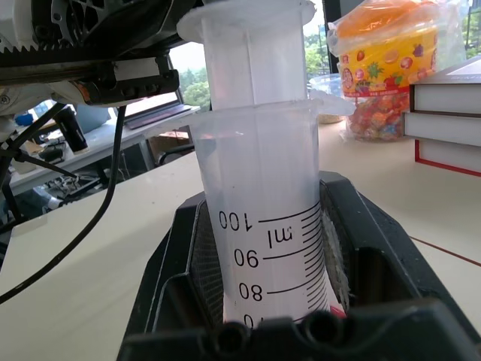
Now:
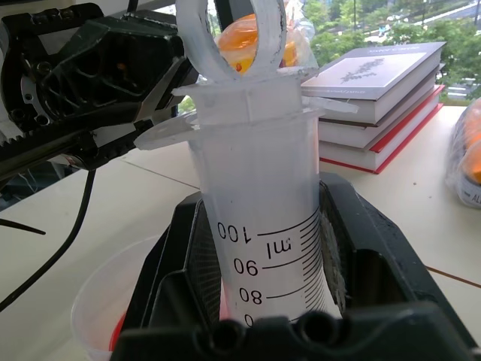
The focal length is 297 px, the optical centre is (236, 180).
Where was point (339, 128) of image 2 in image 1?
out of view
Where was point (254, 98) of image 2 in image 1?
moved
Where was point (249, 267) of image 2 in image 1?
moved
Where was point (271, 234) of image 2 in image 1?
moved
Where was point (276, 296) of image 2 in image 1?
moved
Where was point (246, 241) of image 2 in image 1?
moved
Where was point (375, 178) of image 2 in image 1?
out of view
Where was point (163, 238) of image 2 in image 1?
on the gripper
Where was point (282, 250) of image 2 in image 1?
moved
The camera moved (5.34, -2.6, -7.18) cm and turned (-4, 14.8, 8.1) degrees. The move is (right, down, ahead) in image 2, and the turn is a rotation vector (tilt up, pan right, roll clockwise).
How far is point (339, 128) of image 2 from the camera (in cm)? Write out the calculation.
Same point in image 1: out of view, so can't triangulate
Depth: about 41.6 cm
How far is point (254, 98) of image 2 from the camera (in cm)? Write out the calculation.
Same point in image 1: it moved, so can't triangulate
Depth: about 6.8 cm
